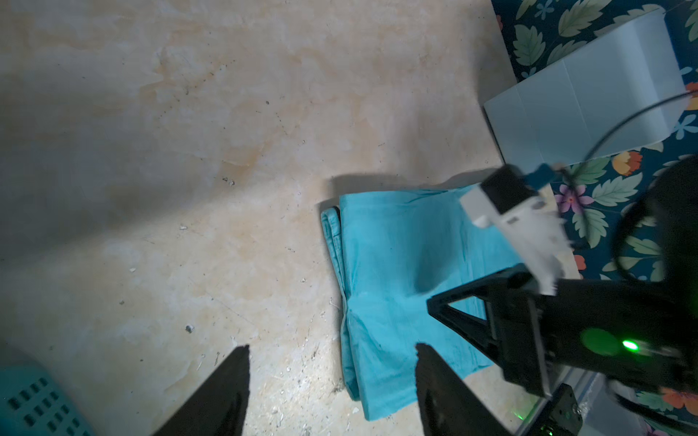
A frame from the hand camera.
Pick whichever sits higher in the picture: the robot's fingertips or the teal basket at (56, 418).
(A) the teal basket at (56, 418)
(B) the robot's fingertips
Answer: (B) the robot's fingertips
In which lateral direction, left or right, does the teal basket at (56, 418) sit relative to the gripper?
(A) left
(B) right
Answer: (A) left
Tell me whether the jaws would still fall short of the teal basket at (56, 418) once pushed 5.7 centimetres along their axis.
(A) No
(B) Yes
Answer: (A) No
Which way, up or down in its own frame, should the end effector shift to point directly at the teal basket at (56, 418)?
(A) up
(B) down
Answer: (B) down
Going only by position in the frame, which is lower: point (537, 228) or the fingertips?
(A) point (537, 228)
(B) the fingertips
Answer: (B) the fingertips
